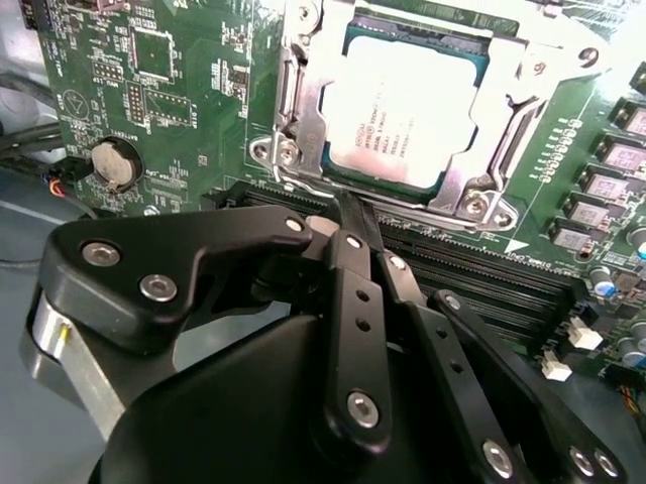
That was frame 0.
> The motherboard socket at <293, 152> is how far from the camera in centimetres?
14.7 cm
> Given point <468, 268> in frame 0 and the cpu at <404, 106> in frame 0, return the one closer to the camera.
the cpu at <404, 106> in frame 0
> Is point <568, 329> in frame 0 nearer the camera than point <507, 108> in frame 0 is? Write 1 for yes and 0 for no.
0
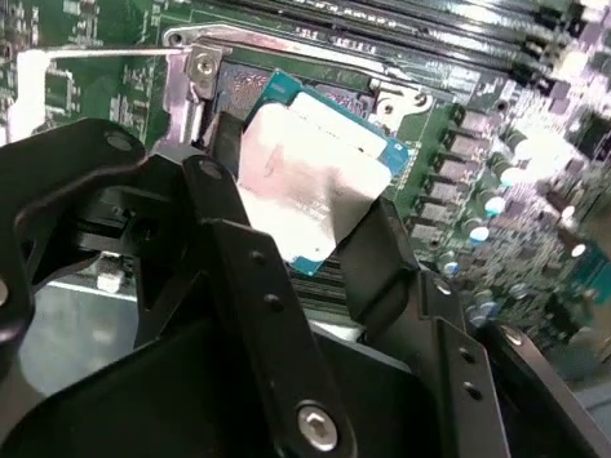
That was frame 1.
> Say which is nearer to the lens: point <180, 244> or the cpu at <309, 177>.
point <180, 244>
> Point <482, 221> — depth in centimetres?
23.2 cm
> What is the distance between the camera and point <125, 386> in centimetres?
6.2 cm
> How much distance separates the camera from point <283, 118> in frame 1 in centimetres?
13.6 cm
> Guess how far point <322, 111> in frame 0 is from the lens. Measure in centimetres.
13.5 cm
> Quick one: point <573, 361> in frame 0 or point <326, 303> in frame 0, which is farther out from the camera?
point <573, 361> in frame 0
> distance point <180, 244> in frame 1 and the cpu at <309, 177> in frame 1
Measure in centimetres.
5.1 cm
